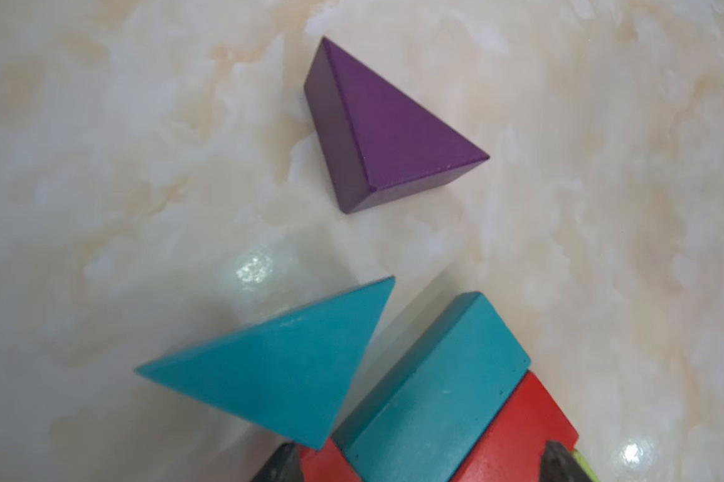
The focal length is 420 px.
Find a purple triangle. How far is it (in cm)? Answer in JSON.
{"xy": [393, 151], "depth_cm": 11.4}
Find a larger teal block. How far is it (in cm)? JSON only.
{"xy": [406, 438], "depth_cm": 11.8}
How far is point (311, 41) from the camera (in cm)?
14.0
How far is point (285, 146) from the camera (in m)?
0.131
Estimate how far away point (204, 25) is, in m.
0.126
